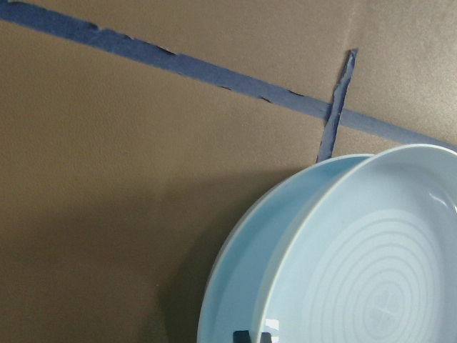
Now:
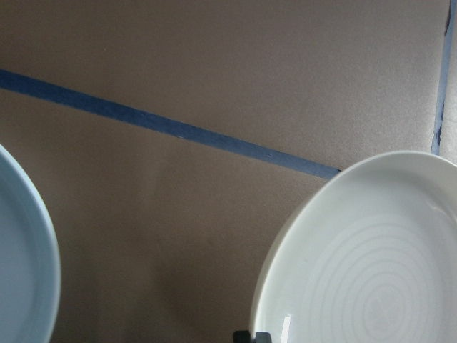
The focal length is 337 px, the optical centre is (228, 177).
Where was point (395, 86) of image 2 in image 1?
out of view
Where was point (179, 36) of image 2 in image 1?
out of view
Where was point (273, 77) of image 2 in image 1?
out of view
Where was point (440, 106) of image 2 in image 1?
out of view
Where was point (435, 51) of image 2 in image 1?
out of view
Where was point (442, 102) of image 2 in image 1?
out of view
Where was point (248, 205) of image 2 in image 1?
out of view
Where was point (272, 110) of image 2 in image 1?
out of view
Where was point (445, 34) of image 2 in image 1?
out of view
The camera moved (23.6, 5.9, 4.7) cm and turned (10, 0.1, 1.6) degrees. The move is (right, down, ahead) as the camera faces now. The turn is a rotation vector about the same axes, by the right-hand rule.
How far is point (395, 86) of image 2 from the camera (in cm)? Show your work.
In image 1: out of view, so can't triangulate
Depth by eye ≈ 29.4 cm
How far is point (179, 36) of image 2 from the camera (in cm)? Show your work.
In image 1: out of view, so can't triangulate
Depth by eye ≈ 21.7 cm
